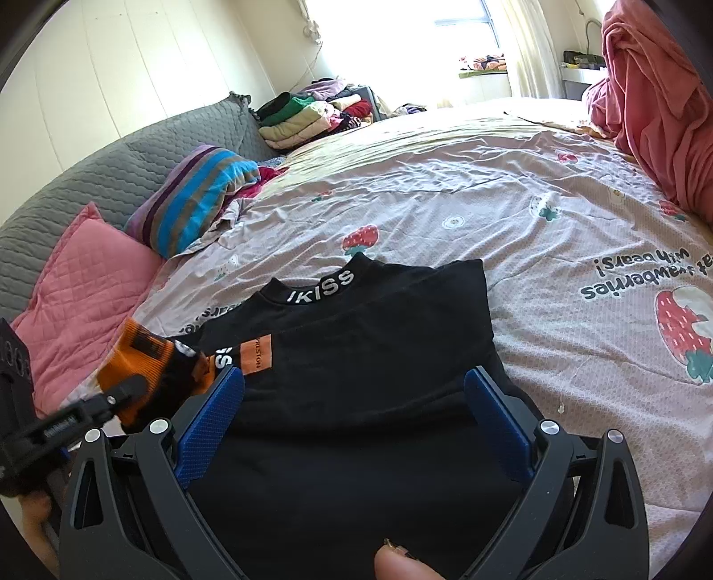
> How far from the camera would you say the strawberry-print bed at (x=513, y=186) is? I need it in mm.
Its depth is about 384 millimeters.
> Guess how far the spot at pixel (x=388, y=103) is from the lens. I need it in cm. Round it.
The spot at pixel (x=388, y=103) sits about 219 centimeters away.
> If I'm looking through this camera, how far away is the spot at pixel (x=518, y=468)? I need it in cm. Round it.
6 centimeters, roughly.
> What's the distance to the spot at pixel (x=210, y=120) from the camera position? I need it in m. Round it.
Maybe 1.24 meters.
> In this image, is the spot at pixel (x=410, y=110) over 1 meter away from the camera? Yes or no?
yes
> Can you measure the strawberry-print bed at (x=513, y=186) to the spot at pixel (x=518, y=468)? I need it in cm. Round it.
46 centimeters
